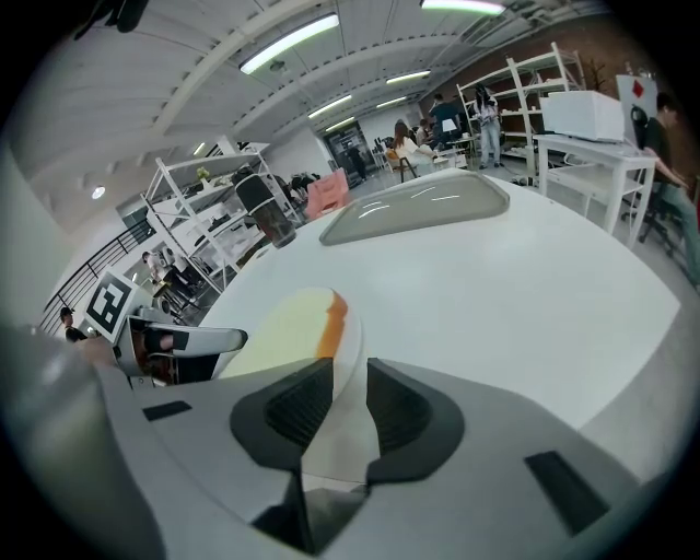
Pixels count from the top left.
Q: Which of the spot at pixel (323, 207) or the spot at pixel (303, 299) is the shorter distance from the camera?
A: The spot at pixel (303, 299).
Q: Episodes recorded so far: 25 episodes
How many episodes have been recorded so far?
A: So far, 25 episodes have been recorded.
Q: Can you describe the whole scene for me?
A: A gripper with black fingertips reaches over a white table, where a pale yellow and orange object sits near a second gripper and a grey tray lies further back. Behind the table is a large room with white shelves, a pink chair and several people. Long bright lights hang from the white ceiling.
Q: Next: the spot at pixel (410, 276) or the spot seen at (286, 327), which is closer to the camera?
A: The spot seen at (286, 327).
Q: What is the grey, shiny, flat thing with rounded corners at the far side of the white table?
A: A grey tray
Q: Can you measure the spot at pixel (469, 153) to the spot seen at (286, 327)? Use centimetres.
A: 440.7 cm.
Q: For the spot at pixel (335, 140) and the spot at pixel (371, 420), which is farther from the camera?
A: The spot at pixel (335, 140).
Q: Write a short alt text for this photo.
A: A fisheye view from a gripper over a white table in a busy workshop with shelves and people in the background.
